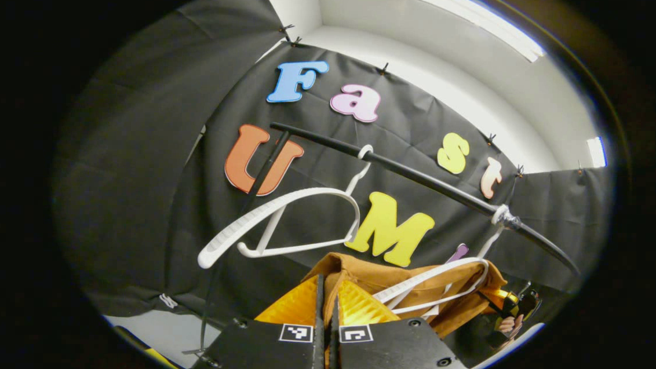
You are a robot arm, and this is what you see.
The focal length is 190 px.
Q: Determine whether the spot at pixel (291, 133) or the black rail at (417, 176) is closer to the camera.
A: black rail at (417, 176)
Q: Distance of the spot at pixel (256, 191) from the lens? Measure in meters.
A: 0.335
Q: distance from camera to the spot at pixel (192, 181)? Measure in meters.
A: 0.673
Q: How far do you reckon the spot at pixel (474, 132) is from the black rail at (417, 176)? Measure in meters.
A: 0.919
